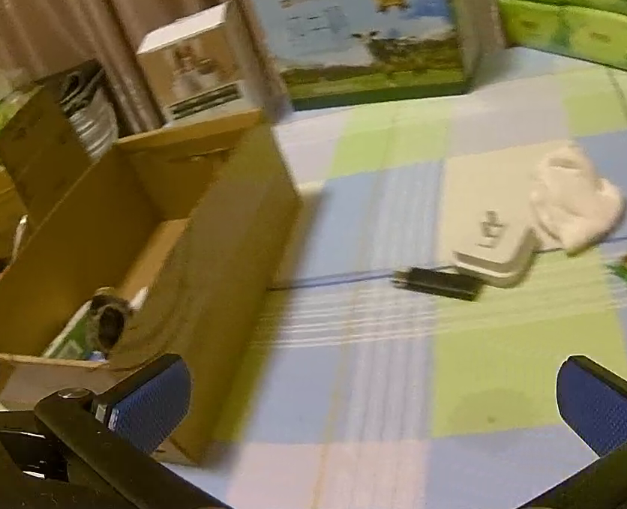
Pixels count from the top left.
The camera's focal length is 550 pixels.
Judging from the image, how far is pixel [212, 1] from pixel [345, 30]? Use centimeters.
approx. 109.7cm
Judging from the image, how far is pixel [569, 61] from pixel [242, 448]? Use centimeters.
approx. 65.3cm
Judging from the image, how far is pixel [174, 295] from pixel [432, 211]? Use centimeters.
approx. 28.2cm
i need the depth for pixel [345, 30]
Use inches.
approx. 28.2in
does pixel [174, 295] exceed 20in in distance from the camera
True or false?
false
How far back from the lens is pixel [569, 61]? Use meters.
approx. 0.697m
